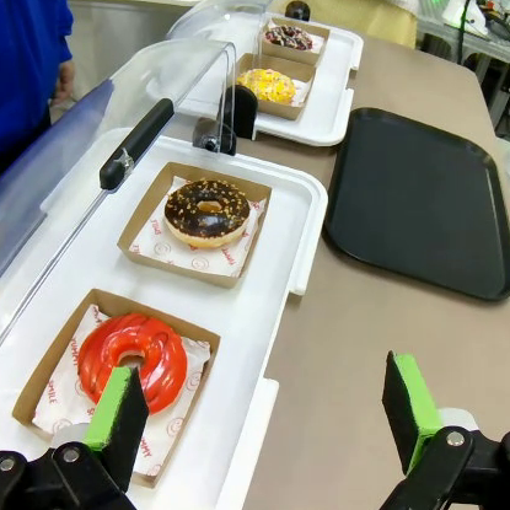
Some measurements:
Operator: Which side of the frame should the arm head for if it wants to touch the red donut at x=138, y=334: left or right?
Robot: Left
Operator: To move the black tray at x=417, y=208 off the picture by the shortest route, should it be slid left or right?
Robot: Right
